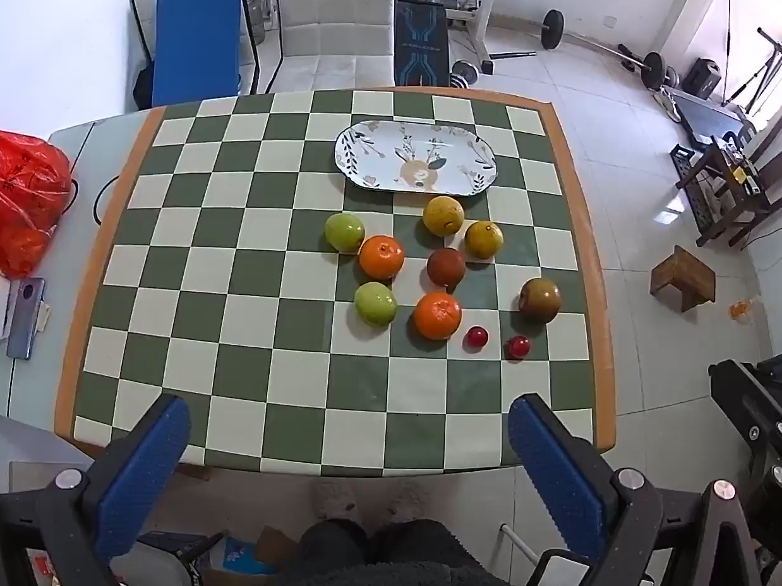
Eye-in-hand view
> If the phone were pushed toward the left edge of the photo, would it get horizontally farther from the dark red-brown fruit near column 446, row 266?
yes
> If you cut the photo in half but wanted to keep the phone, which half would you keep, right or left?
left
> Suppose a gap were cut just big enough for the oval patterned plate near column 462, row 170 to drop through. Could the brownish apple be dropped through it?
yes
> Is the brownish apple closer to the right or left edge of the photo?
right
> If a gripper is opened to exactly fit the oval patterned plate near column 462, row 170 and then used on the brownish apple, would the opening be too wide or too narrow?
too wide
